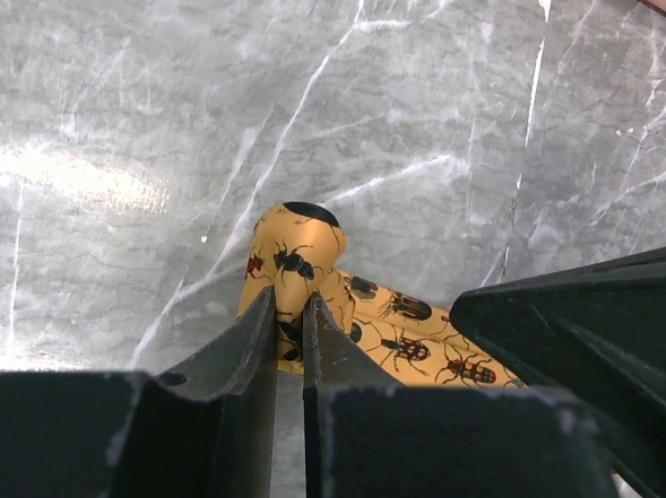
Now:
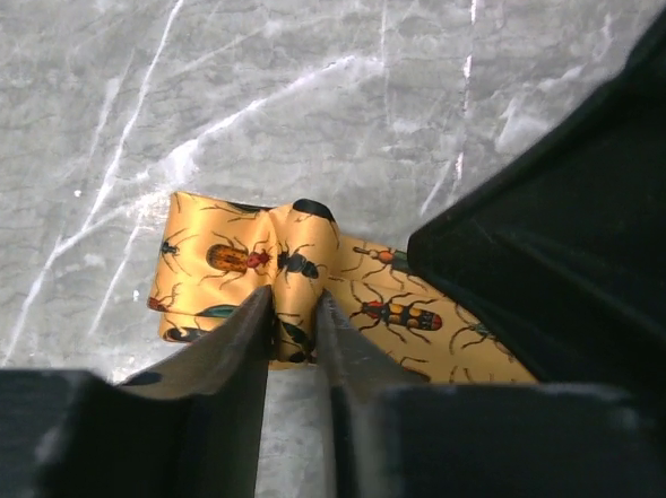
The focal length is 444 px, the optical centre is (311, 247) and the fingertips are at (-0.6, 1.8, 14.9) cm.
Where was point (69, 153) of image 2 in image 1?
[198, 195]
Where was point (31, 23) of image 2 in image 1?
[165, 46]
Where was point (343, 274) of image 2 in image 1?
[434, 337]
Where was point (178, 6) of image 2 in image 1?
[317, 72]
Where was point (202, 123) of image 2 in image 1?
[330, 189]
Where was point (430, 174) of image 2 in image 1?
[489, 259]
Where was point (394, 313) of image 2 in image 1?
[466, 369]
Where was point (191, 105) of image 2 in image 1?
[322, 171]
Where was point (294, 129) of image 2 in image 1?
[403, 208]
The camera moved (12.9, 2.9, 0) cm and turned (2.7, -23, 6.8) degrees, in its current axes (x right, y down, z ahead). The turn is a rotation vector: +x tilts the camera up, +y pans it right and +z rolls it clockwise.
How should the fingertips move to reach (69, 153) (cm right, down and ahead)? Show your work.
Same point in image 1: (198, 195)
Lens distortion: small
Corrected for the turn = (198, 195) rotated by (-2.7, 23, -6.8) degrees = (375, 220)
Shift in x = 375 - 69 = 306 px
Pixels from centre = 375 - 311 = 64 px
Depth = (focal length × move right - pixels from centre × move ahead) / shift = (444 × 12.9 - 64 × 0) / 306 = (5727.6 - 0) / 306 = 5727.6 / 306 = 18.7 cm
Right of the camera = (x - centre x) × depth / focal length = (69 - 311) × 18.7 / 444 = -10.2 cm
Down from the camera = (y - centre y) × depth / focal length = (153 - 247) × 18.7 / 444 = -4.0 cm
Offset = (right, down, depth) - fingertips = (-10.2, -4.0, 18.7) - (-0.6, 1.8, 14.9) = (-9.6, -5.8, 3.8) cm
Would closing now pinch that exact spot? no
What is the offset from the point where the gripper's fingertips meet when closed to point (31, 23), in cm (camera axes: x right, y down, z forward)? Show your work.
Same point in image 1: (165, 46)
Lens distortion: small
Corrected for the turn = (165, 46) rotated by (-2.7, 23, -6.8) degrees = (329, 88)
Shift in x = 329 - 31 = 298 px
Pixels from centre = 329 - 311 = 18 px
Depth = (focal length × move right - pixels from centre × move ahead) / shift = (444 × 12.9 - 18 × 0) / 298 = (5727.6 - 0) / 298 = 5727.6 / 298 = 19.2 cm
Right of the camera ≈ -12.3 cm
Down from the camera ≈ -9.9 cm
Offset = (right, down, depth) - fingertips = (-12.3, -9.9, 19.2) - (-0.6, 1.8, 14.9) = (-11.7, -11.7, 4.3) cm
Would closing now pinch that exact spot? no
